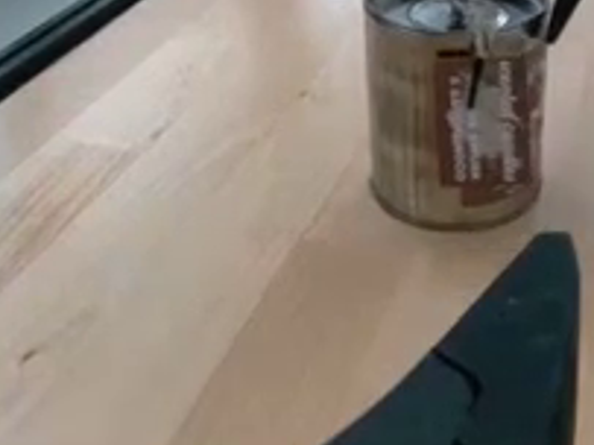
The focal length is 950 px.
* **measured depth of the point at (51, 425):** 33 centimeters
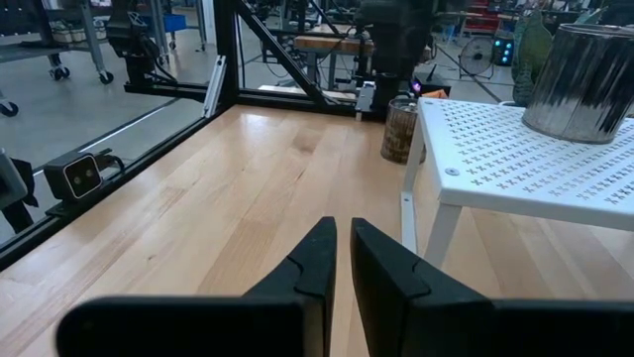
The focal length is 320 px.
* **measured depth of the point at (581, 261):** 35 centimeters
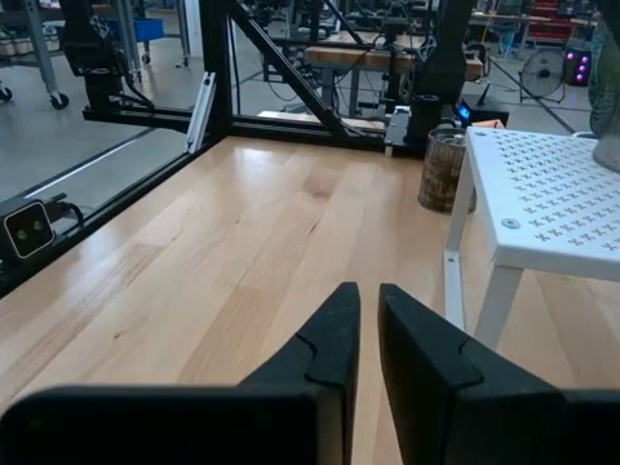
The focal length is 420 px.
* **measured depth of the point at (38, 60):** 341 centimeters
